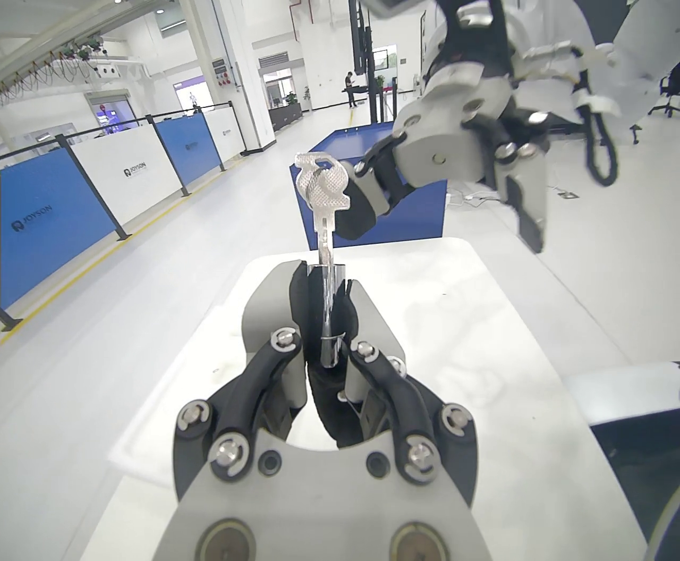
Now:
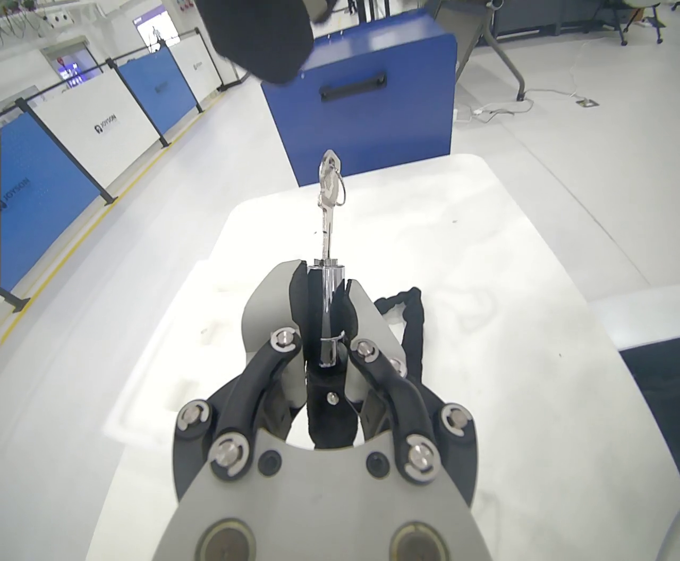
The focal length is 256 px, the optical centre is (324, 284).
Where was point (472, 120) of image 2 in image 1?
[463, 204]
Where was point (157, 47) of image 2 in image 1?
[193, 111]
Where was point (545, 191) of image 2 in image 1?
[530, 271]
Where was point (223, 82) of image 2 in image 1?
[246, 148]
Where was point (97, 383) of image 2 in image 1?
[74, 417]
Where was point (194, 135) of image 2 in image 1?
[214, 189]
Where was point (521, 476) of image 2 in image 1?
[499, 526]
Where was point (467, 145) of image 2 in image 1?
[459, 226]
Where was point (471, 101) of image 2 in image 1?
[463, 188]
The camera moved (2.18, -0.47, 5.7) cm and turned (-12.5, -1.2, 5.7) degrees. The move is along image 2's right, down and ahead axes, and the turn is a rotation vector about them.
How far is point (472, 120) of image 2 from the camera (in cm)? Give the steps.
Match in image 1: (463, 204)
Lens distortion: too large to triangulate
Depth ~ 182.1 cm
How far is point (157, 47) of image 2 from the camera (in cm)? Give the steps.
Match in image 1: (193, 111)
Lens distortion: too large to triangulate
Depth ~ 360.5 cm
